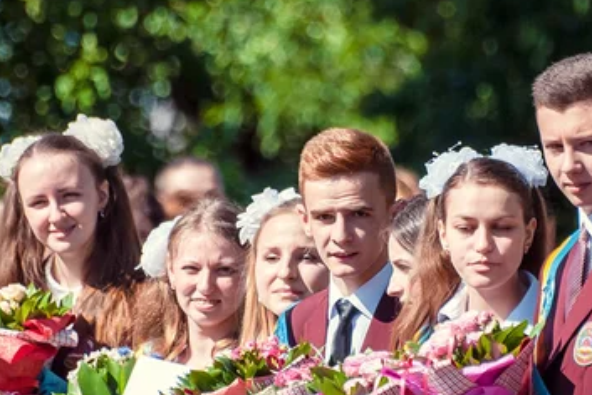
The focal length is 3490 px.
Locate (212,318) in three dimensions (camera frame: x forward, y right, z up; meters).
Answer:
(12.42, -0.30, -0.43)

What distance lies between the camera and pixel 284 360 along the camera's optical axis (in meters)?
10.6

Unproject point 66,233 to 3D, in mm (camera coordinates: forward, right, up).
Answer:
(13245, -871, -137)

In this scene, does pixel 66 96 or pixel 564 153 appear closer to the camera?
pixel 564 153

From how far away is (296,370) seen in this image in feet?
33.3

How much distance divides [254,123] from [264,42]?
6.17ft

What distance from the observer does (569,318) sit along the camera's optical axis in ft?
32.9

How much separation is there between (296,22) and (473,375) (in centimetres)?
2598

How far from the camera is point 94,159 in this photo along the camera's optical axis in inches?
534

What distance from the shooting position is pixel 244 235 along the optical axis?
12518 mm

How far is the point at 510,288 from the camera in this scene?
422 inches

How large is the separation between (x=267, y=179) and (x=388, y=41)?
13.8 feet

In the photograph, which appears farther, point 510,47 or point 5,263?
point 510,47

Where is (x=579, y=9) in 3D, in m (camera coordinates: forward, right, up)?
(26.36, 2.14, 1.43)

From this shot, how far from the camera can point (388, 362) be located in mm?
9464

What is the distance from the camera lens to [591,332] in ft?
32.3

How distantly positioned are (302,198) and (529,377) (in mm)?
2646

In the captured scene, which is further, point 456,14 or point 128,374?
point 456,14

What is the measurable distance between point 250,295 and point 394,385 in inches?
121

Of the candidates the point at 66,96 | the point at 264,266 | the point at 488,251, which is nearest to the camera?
the point at 488,251

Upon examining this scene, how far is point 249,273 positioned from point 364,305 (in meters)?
1.02

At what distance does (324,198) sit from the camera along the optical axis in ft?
38.0

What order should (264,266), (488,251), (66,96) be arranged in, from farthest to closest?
(66,96), (264,266), (488,251)
